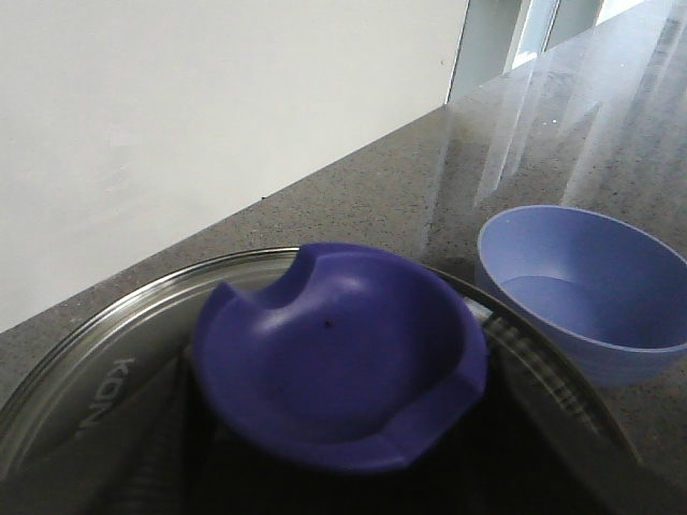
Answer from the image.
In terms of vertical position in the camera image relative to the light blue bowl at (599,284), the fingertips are further down.
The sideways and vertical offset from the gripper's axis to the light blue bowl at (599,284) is 197 mm right and 104 mm down.
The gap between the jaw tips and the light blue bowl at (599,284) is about 345 mm.
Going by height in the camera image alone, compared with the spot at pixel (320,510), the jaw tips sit higher.
